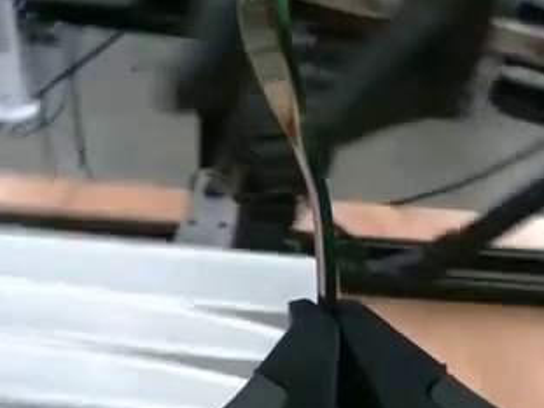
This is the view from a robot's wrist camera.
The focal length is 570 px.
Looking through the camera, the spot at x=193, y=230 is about 0.540 m away.
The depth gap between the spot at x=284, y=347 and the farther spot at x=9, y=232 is 0.460 m.
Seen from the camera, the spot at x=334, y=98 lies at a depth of 0.171 m.
